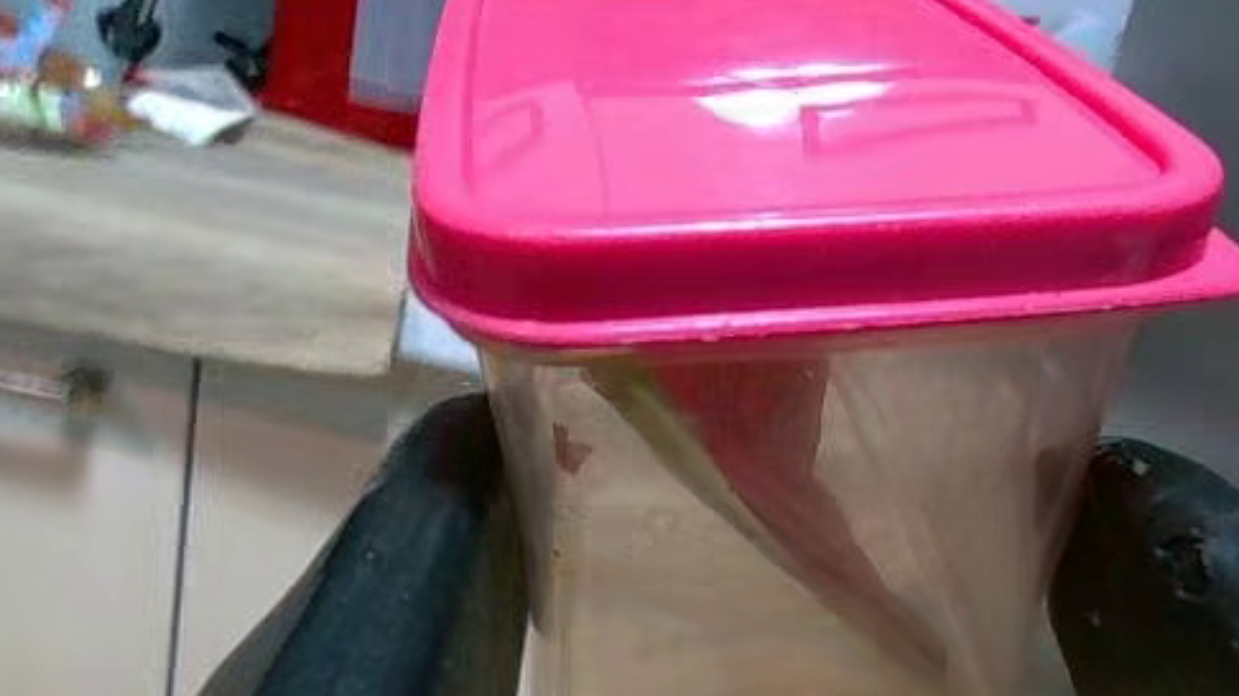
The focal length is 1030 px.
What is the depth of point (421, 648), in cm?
6.2
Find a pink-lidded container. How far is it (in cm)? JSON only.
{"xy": [801, 248], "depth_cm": 6.8}
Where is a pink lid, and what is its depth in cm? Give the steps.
Location: (681, 141)
Edge pixels: (417, 155), (1176, 125)
Apparent size = √((1176 - 417)² + (155 - 125)²) = 760 px
Actual size ≈ 6.1 cm
Depth = focal length · actual size / apparent size = 1030 · 6.1 / 760 = 8.3 cm
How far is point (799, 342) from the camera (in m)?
0.070
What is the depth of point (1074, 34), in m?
0.779
